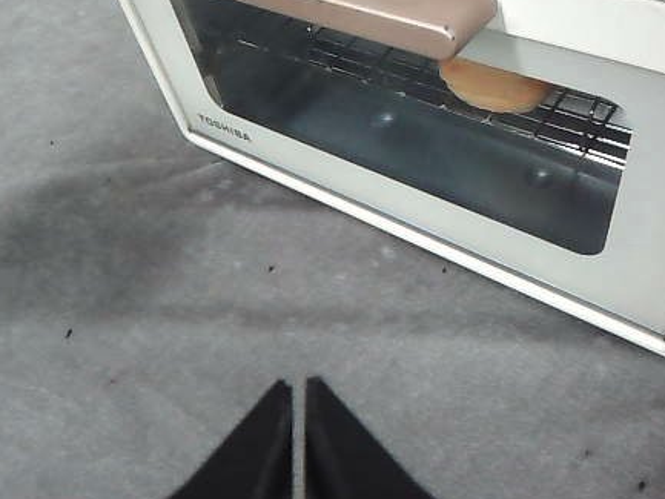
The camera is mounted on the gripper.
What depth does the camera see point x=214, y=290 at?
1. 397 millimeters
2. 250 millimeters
1
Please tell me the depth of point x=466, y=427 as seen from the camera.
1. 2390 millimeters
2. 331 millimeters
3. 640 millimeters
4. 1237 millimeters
2
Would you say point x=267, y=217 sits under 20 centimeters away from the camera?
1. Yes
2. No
2
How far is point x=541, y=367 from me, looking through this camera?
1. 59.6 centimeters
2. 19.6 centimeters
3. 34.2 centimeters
3
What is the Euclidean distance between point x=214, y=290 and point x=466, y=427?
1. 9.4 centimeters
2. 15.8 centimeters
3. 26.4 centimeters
2
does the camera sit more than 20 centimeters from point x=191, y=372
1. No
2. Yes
2
